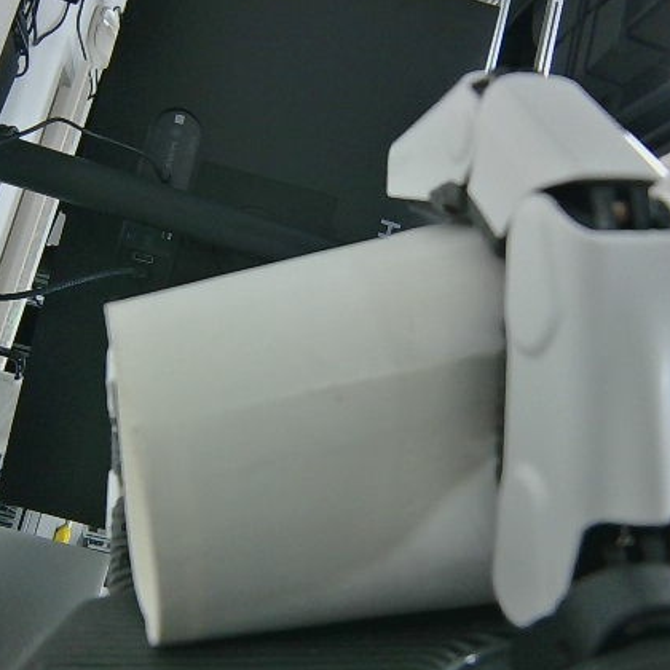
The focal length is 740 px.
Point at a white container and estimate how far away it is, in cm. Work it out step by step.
Position in the image: (307, 402)
Edge pixels: (297, 259), (342, 618)
Apparent span = √((342 - 297)² + (618 - 259)²) = 362 px
Real span ≈ 5.5 cm
Depth = focal length × real span / apparent span = 740 × 5.5 / 362 = 11.2 cm
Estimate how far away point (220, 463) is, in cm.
10.3
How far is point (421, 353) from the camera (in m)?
0.105
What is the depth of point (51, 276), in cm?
62.7
